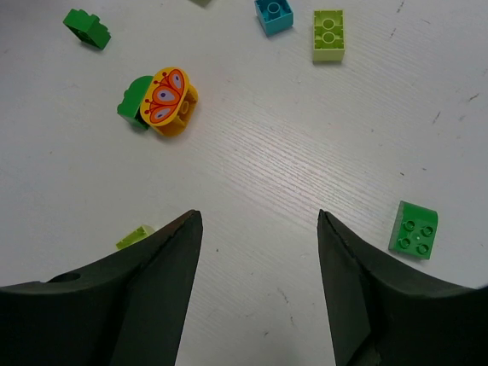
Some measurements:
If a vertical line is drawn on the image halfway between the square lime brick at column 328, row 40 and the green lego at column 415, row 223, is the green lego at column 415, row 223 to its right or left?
Right

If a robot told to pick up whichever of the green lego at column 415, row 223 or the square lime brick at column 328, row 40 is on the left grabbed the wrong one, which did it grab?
The green lego

